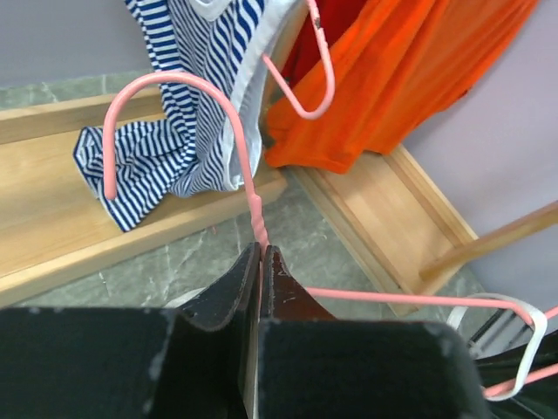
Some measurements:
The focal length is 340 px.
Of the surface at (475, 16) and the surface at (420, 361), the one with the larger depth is the surface at (475, 16).
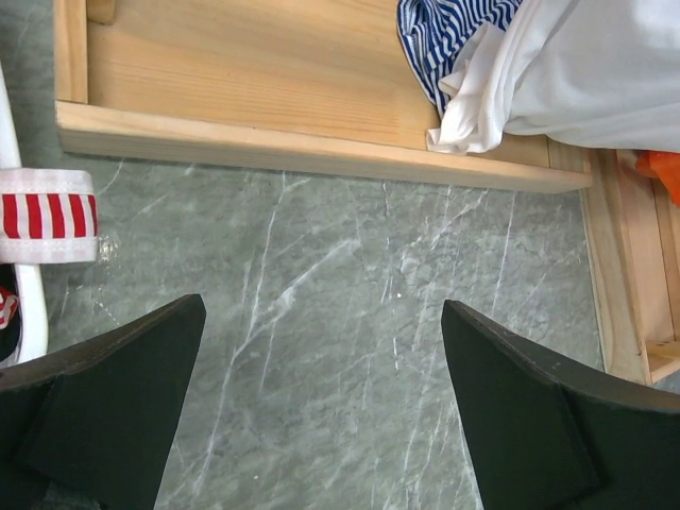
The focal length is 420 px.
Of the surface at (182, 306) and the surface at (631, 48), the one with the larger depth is the surface at (631, 48).
